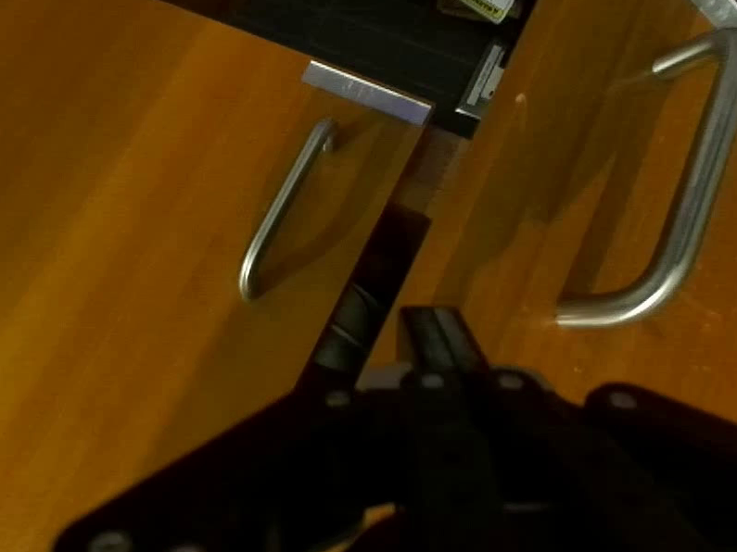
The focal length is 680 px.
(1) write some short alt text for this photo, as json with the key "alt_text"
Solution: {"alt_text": "a dark gripper in front of two orange-brown wooden panels with curved metal handles"}
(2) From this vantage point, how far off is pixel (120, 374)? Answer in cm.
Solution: 32.5 cm
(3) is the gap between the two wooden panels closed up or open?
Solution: it's open, and you can see into a dark space between them.
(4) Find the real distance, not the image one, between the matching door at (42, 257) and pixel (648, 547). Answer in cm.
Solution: 33.8 cm
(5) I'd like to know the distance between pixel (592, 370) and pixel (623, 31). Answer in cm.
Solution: 11.3 cm
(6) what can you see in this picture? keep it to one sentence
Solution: there are two wooden panels, two silver metal handles, a dark gap with a few partly visible items at the top, and a black gripper at the bottom.
